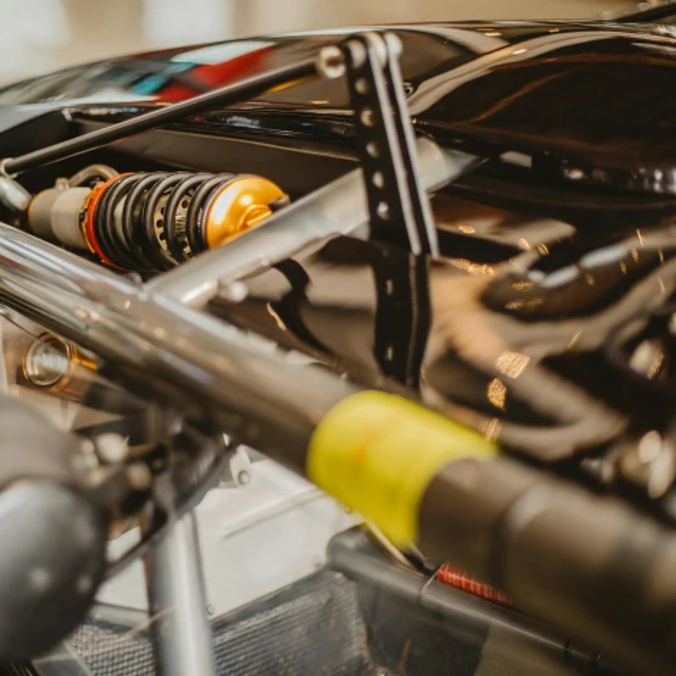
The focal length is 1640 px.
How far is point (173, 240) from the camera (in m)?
1.36
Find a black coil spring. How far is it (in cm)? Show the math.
Position in the image: (156, 217)
Edges: (99, 245), (236, 176)
Apparent size = sqrt((236 - 99)^2 + (245 - 176)^2) = 153 px
Physical size: about 13.0 cm
Distance = focal length * physical size / apparent size = 1640 * 13.0 / 153 = 139.3 cm
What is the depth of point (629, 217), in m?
1.22
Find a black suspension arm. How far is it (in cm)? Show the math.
Position in the image: (161, 115)
Edges: (3, 170), (314, 66)
Apparent size = sqrt((314 - 3)^2 + (170 - 66)^2) = 328 px
Physical size: about 27.1 cm
Distance = focal length * physical size / apparent size = 1640 * 27.1 / 328 = 135.5 cm
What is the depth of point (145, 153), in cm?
162.3
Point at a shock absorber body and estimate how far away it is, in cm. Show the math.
Position in the image: (153, 216)
Edges: (32, 225), (285, 202)
Apparent size = sqrt((285 - 32)^2 + (225 - 202)^2) = 254 px
Physical size: about 21.6 cm
Distance = focal length * physical size / apparent size = 1640 * 21.6 / 254 = 139.5 cm
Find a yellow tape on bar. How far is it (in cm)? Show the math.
Position in the image: (387, 458)
Edges: (308, 462), (496, 450)
Apparent size = sqrt((496 - 308)^2 + (462 - 450)^2) = 188 px
Physical size: about 11.3 cm
Distance = focal length * physical size / apparent size = 1640 * 11.3 / 188 = 98.6 cm
